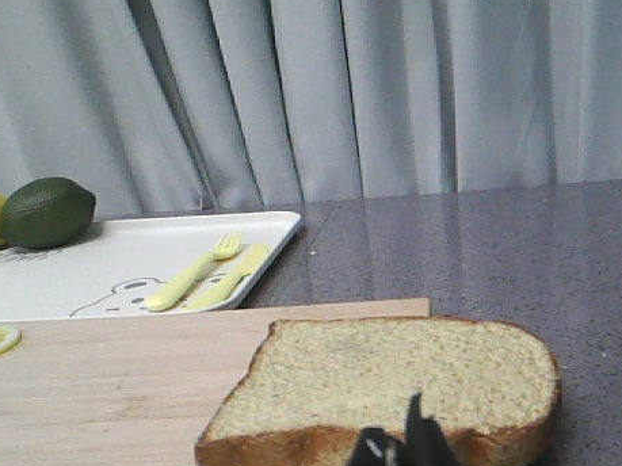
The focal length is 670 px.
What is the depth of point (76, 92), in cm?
74.9
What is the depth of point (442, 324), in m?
0.335
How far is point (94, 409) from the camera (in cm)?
32.4
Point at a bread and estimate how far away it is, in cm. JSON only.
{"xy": [321, 379], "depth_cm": 29.1}
